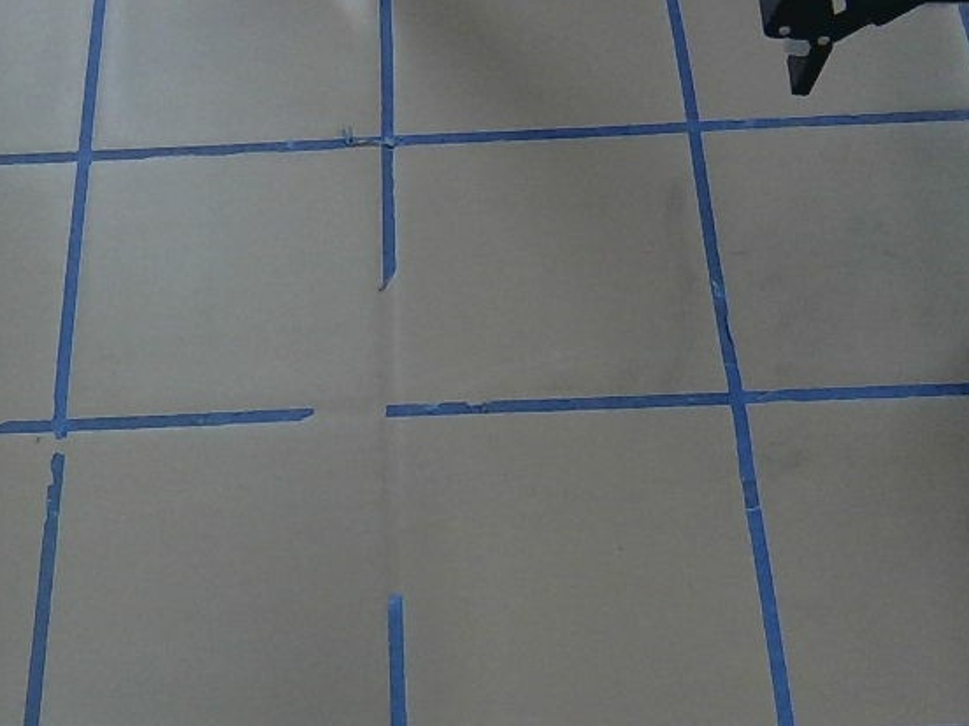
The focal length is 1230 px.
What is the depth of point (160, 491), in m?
0.869
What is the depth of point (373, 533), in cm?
84.5
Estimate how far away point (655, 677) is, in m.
0.795
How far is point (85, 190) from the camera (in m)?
0.982
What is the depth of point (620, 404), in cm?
87.3
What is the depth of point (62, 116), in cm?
101.0
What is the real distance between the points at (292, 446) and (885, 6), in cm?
49.9
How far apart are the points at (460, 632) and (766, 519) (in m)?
0.222
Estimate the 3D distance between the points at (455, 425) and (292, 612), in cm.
17.7
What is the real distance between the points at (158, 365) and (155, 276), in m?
0.078
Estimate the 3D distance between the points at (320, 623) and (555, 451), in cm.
20.5
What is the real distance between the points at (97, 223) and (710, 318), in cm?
47.6
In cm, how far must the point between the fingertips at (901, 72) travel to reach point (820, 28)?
7.1
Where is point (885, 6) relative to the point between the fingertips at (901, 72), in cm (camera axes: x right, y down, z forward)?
-3.6, -0.6, -6.8
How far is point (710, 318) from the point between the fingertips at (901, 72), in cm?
35.6
